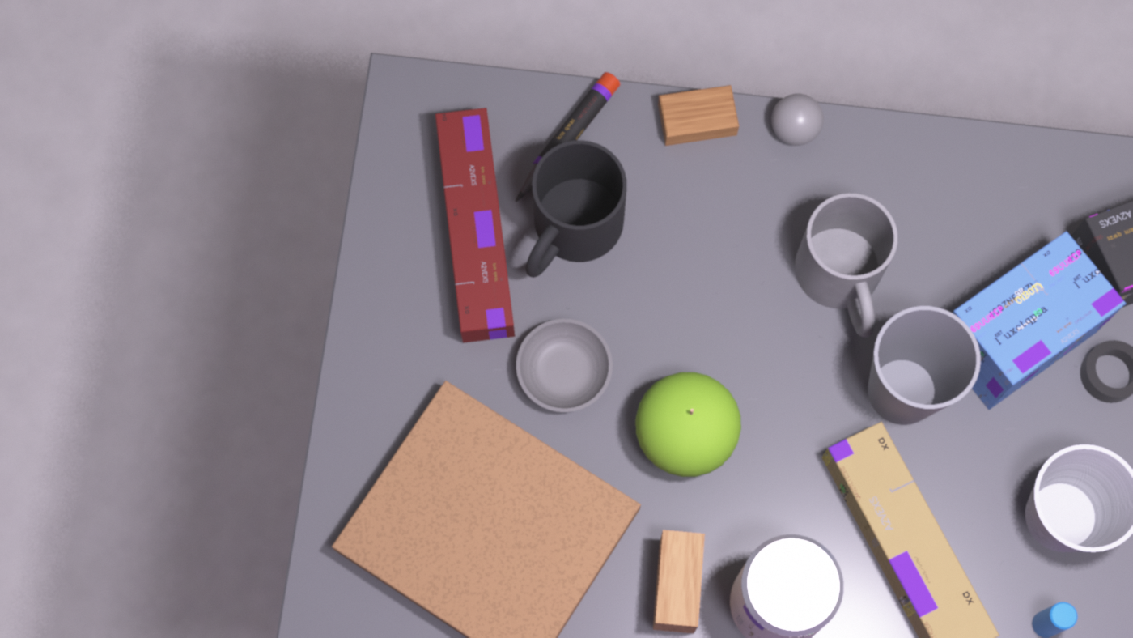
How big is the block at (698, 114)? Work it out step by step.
True size ≈ 6.2 cm
Endpoints: (661, 120), (734, 110)
Apparent size = √((734 - 661)² + (120 - 110)²) = 74 px
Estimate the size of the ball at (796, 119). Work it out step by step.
True size ≈ 4.2 cm
Endpoints: (779, 138), (815, 101)
Apparent size = √((815 - 779)² + (138 - 101)²) = 52 px
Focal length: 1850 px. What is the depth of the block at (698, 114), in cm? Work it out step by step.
Distance = focal length · true size / apparent size = 1850 · 6.2 / 74 = 155.0 cm
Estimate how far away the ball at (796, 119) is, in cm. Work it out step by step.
Distance = focal length · true size / apparent size = 1850 · 4.2 / 52 = 149.4 cm
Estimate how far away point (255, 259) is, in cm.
222.6
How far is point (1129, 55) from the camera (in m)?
2.296
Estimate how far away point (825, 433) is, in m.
1.474
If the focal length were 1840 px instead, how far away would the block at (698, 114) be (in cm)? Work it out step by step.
Distance = focal length · true size / apparent size = 1840 · 6.2 / 74 = 154.2 cm
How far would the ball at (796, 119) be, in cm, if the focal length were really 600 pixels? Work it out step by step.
Distance = focal length · true size / apparent size = 600 · 4.2 / 52 = 48.5 cm
